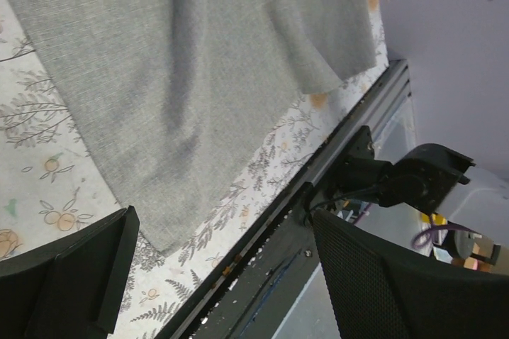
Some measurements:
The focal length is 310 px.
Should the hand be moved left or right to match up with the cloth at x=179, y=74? left
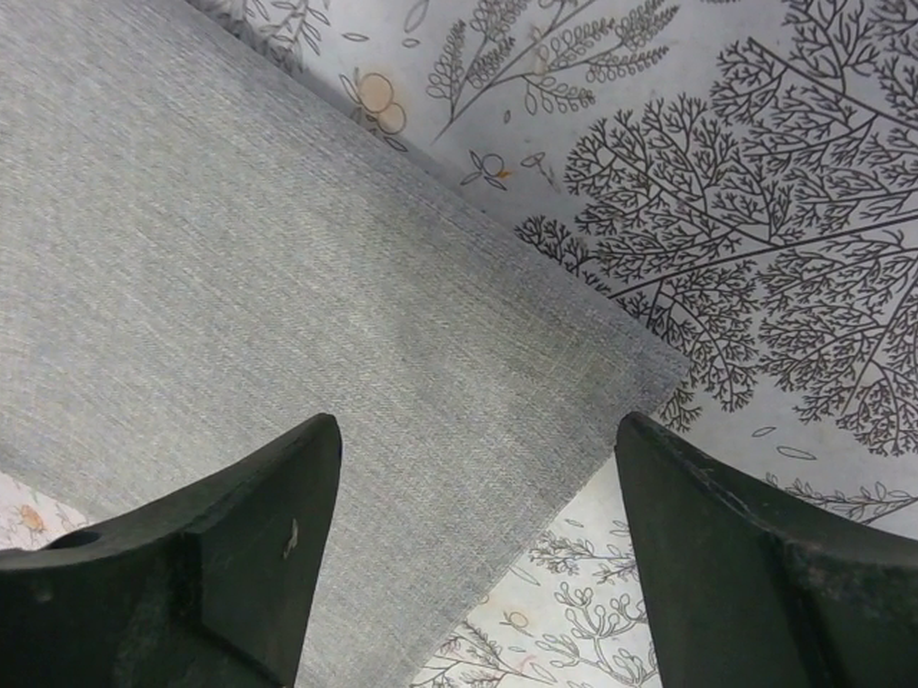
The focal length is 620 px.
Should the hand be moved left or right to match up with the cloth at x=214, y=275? left
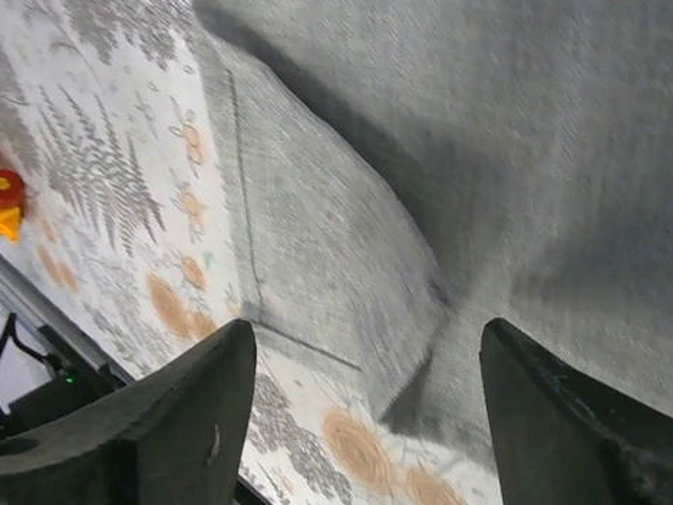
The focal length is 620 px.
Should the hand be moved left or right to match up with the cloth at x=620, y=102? right
